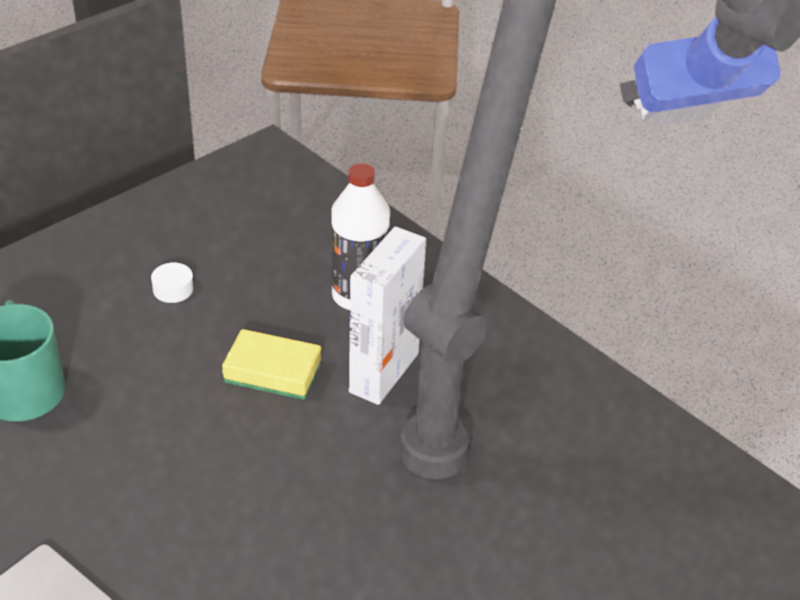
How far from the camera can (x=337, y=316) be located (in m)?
1.472

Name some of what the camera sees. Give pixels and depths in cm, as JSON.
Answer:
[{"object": "mug", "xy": [32, 373], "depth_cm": 129.3}, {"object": "bottle", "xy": [356, 228], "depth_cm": 139.6}]

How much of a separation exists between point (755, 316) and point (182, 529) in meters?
1.949

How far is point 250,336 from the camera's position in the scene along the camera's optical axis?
4.596ft

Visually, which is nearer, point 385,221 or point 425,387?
point 425,387

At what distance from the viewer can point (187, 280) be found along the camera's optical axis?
4.853ft

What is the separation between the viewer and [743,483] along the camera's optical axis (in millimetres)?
1302

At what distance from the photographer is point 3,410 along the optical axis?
1318 millimetres

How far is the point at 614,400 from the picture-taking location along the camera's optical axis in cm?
138.5

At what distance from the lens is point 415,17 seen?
9.576 feet

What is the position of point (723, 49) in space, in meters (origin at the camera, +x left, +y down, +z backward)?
(-0.292, -0.226, -1.094)

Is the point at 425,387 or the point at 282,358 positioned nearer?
the point at 425,387

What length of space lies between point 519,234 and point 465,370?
1671 mm

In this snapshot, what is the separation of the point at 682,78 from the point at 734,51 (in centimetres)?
8.9

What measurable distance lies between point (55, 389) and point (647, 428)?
2.159 feet

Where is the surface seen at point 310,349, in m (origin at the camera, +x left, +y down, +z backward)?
(0.102, 0.057, -1.389)

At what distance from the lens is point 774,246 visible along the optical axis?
305.3 centimetres

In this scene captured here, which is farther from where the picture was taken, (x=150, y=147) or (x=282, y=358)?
(x=150, y=147)
